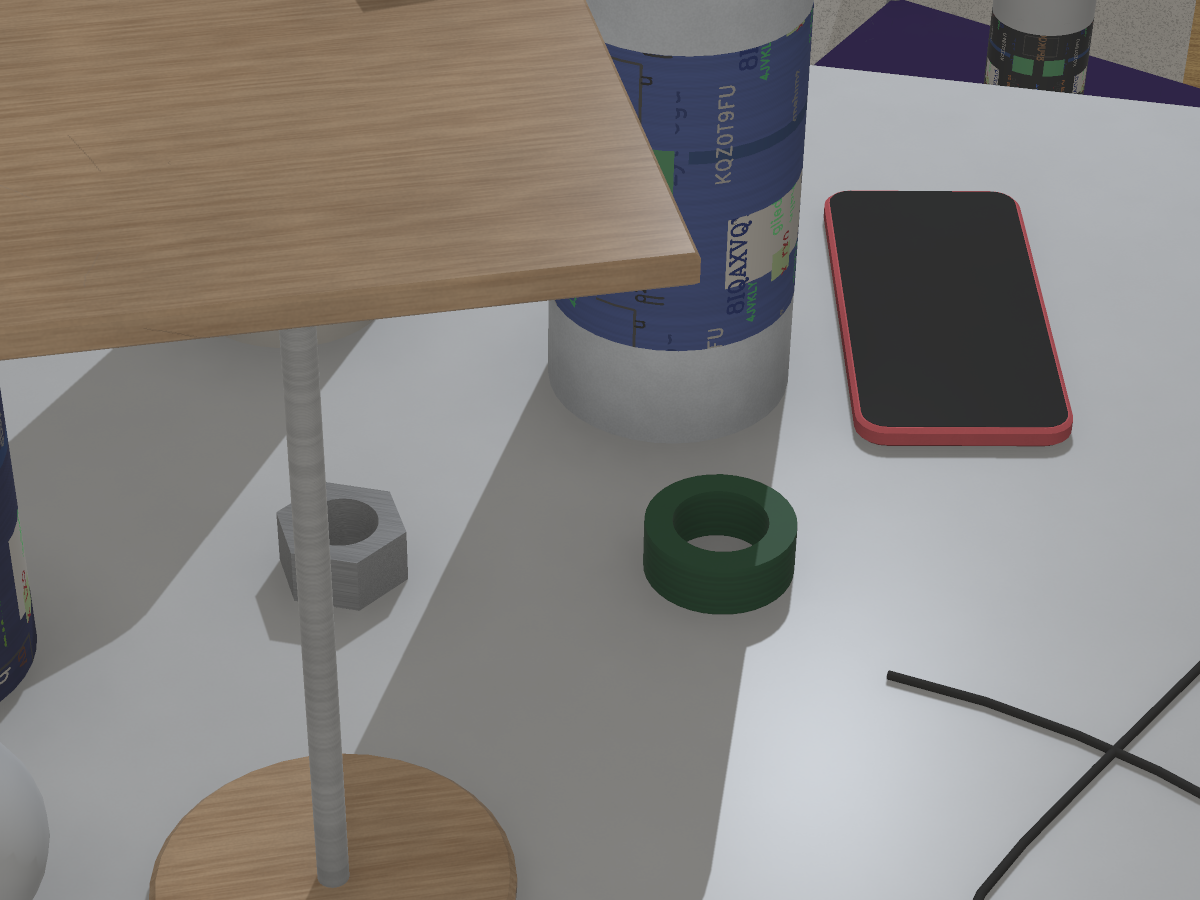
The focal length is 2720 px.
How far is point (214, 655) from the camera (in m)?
0.869
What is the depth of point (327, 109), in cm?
60.6
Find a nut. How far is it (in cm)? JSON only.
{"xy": [354, 545], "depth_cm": 88.2}
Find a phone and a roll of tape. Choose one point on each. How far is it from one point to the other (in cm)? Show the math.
Phone: pixel (943, 321), depth: about 101.0 cm
Roll of tape: pixel (714, 570), depth: about 87.7 cm
Gap across the image: about 12.5 cm
Depth gap = 101.0 - 87.7 = 13.3 cm
Distance = sqrt(gap across the image^2 + depth gap^2) = sqrt(12.5^2 + 13.3^2) = 18.3 cm
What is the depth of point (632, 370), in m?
0.945
